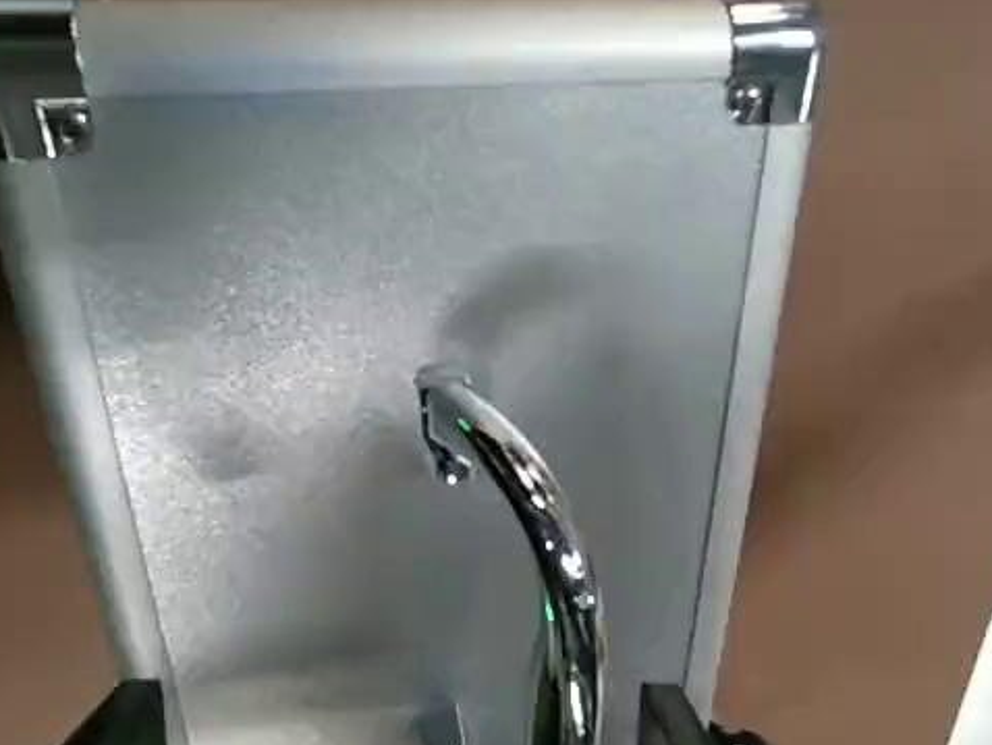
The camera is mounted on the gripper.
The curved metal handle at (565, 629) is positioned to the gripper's right.
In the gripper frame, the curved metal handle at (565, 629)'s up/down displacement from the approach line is 0.6 inches up.
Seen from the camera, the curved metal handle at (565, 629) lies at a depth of 5.8 inches.
